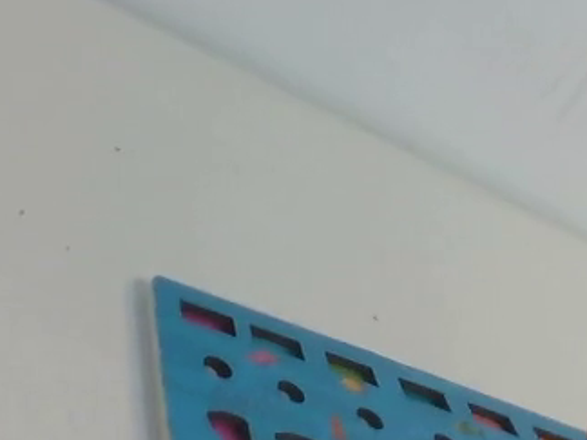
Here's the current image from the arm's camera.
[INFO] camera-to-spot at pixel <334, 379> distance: 449 millimeters
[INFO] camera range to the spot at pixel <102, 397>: 366 millimeters
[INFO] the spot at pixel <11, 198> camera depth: 445 millimeters
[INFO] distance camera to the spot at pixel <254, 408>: 401 millimeters
